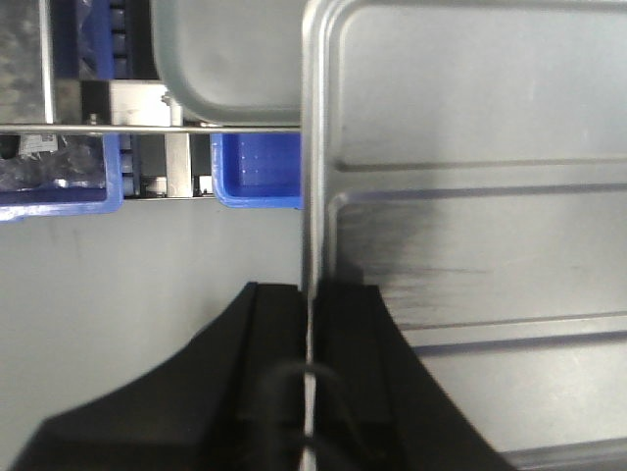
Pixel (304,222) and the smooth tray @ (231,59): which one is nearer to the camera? pixel (304,222)
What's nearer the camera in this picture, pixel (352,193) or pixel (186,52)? pixel (352,193)
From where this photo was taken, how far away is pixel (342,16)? 11.7 cm
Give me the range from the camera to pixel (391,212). 12.9 cm
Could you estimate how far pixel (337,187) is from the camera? 12.5 cm
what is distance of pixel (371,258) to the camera 13.0 cm
